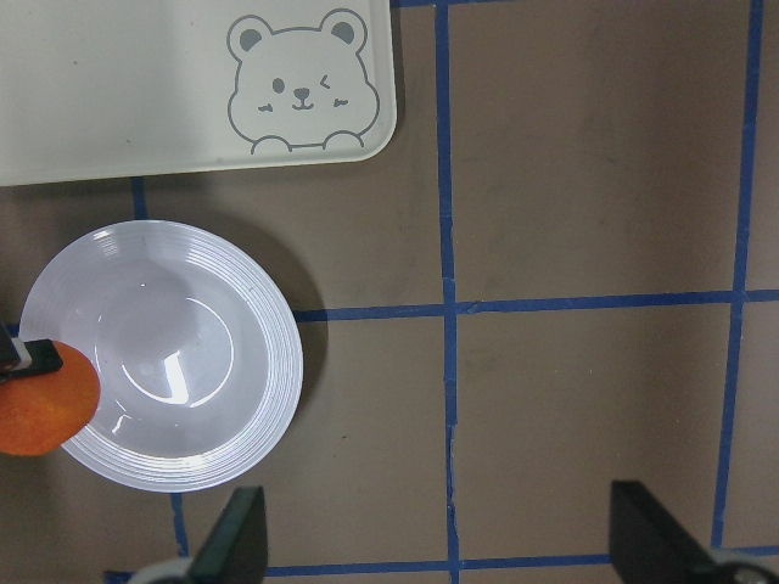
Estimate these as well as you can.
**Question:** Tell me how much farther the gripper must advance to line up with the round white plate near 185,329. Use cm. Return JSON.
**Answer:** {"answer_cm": 30.7}

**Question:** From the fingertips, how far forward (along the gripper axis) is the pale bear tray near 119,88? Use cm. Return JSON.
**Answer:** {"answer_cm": 28.8}

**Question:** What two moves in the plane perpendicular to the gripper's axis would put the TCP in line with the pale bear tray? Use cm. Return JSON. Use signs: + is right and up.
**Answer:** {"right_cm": -22.1, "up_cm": 18.8}

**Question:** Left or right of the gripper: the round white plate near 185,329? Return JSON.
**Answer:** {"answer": "left"}

